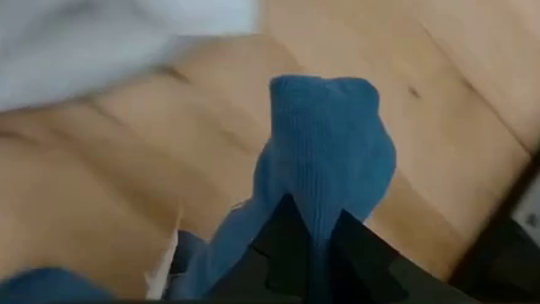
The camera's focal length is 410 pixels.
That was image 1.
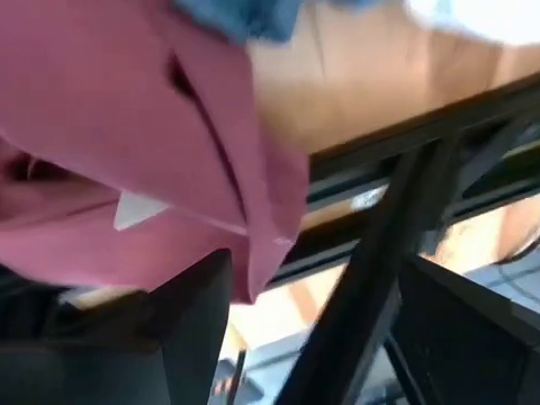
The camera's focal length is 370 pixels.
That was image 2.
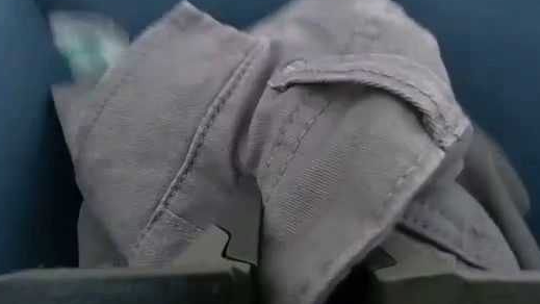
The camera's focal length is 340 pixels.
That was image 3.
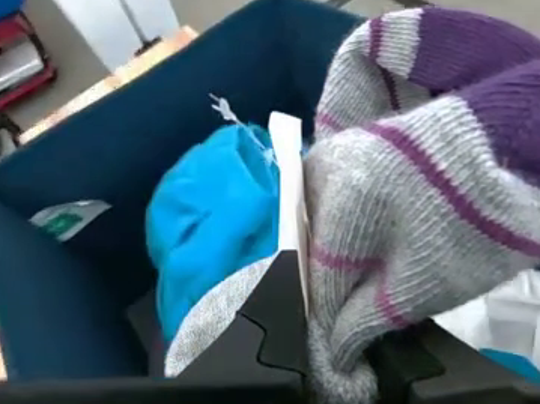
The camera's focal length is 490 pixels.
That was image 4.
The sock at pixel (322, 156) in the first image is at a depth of 0.102 m.
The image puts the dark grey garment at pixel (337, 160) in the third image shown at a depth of 0.076 m.
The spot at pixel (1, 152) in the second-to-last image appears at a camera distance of 0.131 m.
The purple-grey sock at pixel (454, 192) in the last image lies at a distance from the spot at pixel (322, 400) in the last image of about 0.036 m.
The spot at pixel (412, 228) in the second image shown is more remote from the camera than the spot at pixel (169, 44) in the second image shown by 0.027 m.
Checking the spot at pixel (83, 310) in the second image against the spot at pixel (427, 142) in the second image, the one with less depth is the spot at pixel (427, 142) in the second image.
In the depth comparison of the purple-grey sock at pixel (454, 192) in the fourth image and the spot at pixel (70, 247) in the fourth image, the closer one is the purple-grey sock at pixel (454, 192) in the fourth image.
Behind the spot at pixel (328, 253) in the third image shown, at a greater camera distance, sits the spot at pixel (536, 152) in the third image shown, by 0.126 m.
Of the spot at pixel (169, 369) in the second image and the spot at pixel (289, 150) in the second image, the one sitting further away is the spot at pixel (289, 150) in the second image.
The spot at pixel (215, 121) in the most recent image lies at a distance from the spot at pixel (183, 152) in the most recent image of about 0.035 m.
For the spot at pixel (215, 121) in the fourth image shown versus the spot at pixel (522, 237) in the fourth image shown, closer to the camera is the spot at pixel (522, 237) in the fourth image shown.
